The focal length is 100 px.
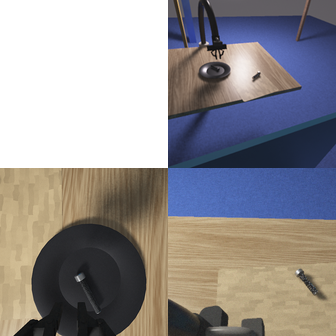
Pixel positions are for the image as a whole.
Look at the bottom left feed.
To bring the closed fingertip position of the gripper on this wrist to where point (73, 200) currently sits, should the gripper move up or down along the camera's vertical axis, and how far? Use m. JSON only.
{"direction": "up", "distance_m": 0.177}

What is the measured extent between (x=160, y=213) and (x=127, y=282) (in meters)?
0.177

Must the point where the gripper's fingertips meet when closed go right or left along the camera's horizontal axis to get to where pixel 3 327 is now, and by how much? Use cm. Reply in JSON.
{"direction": "left", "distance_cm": 13.0}

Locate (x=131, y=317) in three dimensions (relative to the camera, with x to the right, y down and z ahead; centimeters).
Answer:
(8.8, 12.0, 17.8)

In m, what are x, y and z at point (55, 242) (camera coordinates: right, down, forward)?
(-0.055, -0.018, 0.185)

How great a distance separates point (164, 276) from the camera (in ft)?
0.676

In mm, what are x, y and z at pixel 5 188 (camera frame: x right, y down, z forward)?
(-167, -135, 204)

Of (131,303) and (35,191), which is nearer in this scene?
(131,303)

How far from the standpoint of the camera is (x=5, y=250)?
0.190 m

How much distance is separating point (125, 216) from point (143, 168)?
0.136 meters

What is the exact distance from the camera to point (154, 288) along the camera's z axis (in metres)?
0.202

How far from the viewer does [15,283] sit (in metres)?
0.184

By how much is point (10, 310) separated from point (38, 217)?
188 mm

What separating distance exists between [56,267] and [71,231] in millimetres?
76

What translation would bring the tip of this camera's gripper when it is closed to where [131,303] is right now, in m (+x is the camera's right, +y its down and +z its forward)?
(0.107, 0.033, 0.070)

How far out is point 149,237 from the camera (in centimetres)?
21.4

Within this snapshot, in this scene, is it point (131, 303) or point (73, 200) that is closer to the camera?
point (131, 303)

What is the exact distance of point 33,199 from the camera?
0.206m

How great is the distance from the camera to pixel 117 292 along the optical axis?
7.52 inches

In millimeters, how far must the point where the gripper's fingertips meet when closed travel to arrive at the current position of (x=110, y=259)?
120

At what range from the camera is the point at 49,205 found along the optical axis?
20.6 centimetres

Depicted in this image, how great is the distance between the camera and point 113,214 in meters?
0.215

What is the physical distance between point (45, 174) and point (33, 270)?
0.691ft

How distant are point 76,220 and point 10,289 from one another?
0.189m
